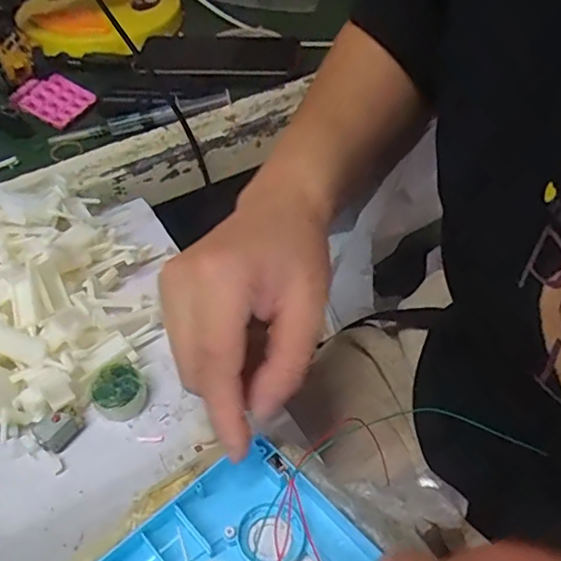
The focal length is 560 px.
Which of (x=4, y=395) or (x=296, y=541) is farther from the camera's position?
(x=4, y=395)

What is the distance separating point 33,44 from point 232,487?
1.815 ft

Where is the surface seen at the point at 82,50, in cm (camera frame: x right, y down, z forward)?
(-22.7, -25.9, 65.1)

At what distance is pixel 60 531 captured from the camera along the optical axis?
28.0 cm

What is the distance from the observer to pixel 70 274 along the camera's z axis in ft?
1.25

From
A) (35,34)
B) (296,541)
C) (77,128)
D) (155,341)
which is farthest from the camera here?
(35,34)

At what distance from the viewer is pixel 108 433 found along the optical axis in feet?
1.06

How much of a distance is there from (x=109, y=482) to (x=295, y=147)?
21.8cm

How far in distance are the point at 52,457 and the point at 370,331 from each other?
0.812ft

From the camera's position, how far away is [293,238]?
0.860 feet

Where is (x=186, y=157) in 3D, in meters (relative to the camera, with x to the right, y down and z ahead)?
(-0.085, -0.108, 0.507)

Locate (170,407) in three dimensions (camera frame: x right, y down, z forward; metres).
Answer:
(-0.068, 0.078, 0.334)

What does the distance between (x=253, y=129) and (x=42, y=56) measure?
26.6 cm

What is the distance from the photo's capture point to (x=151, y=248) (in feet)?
1.38

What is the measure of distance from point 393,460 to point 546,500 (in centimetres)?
9.0

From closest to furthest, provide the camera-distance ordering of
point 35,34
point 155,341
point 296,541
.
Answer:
point 296,541 < point 155,341 < point 35,34

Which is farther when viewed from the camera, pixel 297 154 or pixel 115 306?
pixel 115 306

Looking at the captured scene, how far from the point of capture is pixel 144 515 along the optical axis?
0.807 feet

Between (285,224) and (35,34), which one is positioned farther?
(35,34)

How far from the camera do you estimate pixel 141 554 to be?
0.24 m

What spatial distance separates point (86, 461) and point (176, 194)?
11.31 inches

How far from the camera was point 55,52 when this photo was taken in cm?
64.0

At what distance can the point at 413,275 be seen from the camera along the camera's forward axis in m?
0.78
